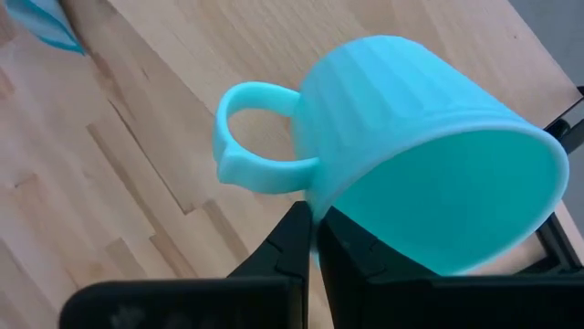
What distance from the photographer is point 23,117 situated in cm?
36.3

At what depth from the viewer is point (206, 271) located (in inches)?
15.13

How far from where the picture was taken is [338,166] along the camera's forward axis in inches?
3.62

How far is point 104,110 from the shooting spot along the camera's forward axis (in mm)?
361

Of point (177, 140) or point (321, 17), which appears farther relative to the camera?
point (177, 140)

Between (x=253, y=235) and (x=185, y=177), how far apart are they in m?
0.111

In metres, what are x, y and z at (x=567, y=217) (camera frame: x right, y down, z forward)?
(0.345, 0.067, 0.369)

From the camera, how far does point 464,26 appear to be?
197mm

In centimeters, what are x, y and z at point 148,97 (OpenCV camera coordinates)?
(-17.4, -8.2, 35.8)

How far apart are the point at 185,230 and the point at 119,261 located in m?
0.099

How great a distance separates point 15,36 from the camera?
351 mm

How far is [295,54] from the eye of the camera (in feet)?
0.661

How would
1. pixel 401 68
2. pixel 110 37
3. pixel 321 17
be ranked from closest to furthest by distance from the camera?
1. pixel 401 68
2. pixel 321 17
3. pixel 110 37

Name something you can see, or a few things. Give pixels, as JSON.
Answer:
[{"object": "teal mug", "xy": [411, 156]}]

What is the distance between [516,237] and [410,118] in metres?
0.075

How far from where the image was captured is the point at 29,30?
1.147ft

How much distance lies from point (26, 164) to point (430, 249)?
46.5cm

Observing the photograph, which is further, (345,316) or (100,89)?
(100,89)
